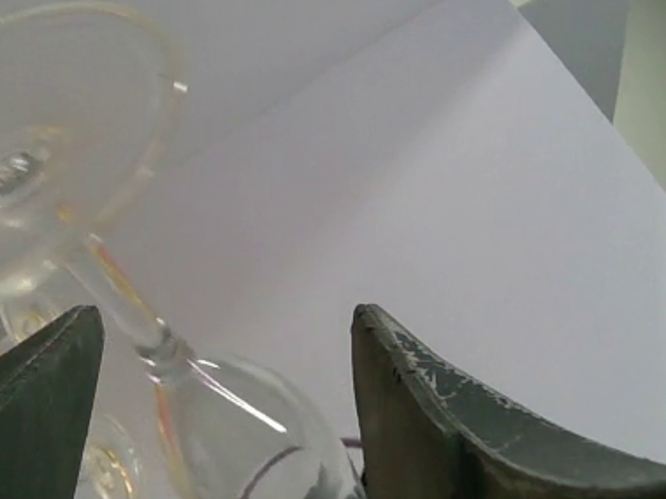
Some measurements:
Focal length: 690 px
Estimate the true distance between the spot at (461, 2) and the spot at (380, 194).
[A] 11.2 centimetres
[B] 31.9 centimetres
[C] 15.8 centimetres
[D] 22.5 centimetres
B
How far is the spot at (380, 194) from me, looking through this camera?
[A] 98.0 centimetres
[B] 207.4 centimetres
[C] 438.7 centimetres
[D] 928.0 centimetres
A
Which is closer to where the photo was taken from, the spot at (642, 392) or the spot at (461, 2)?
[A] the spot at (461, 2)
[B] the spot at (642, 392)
B
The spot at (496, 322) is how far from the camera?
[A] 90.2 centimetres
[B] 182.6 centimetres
A
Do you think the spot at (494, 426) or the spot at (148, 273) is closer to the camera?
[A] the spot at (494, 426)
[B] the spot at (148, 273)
A
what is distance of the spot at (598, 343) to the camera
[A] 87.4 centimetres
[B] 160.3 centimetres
A
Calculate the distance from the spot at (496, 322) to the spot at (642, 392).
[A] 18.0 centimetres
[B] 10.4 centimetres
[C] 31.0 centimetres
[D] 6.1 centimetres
A
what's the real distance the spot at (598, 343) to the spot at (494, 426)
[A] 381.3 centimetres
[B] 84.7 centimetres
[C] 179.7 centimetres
B
